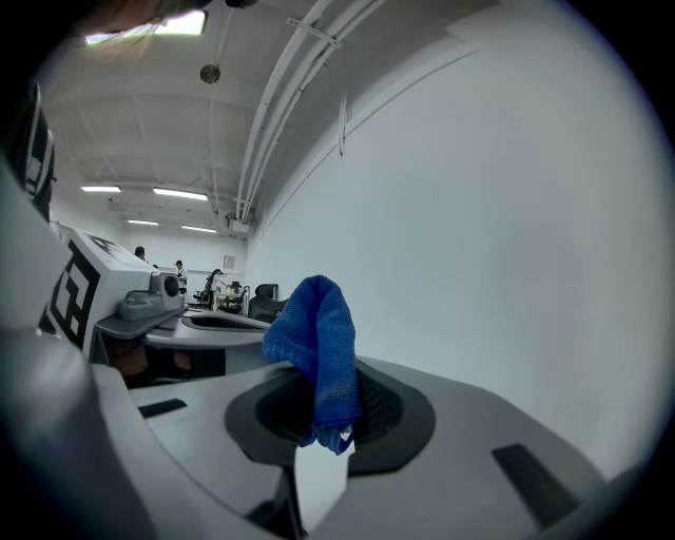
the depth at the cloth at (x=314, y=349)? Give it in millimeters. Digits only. 94
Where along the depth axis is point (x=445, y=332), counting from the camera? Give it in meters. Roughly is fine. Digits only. 0.36
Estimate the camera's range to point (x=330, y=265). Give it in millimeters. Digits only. 859
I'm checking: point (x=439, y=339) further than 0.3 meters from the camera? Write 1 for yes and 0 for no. 1
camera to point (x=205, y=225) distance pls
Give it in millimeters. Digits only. 4119
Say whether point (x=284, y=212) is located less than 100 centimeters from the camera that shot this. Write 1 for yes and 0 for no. 0
